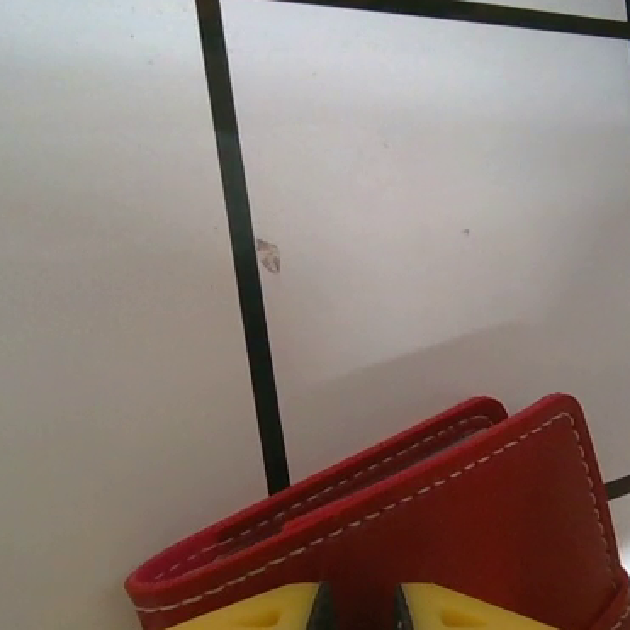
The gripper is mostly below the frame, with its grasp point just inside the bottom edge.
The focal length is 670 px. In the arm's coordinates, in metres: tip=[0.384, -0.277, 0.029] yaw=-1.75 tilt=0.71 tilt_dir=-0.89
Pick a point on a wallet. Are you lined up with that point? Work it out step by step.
Wallet: at (483, 505)
Spot straight below the gripper: (350, 608)
Offset right in the picture ≈ 0.023 m
Offset up in the picture ≈ 0.013 m
Picture right, in the arm's axes = (cos(yaw), sin(yaw)) = (cos(-1.75), sin(-1.75)) = (-0.178, -0.984)
Picture up, in the arm's axes = (-sin(yaw), cos(yaw)) = (0.984, -0.178)
Move = offset right × picture right + offset up × picture up = 0.023 × (-0.178, -0.984) + 0.013 × (0.984, -0.178) = (0.009, -0.025) m
New position = tip + move = (0.384, -0.277) + (0.009, -0.025) = (0.393, -0.302) m
Length of the move = √(0.009² + (-0.025)²) = 0.027 m
Lined up (within 0.02 m)? 0.027 ≥ 0.02, so no
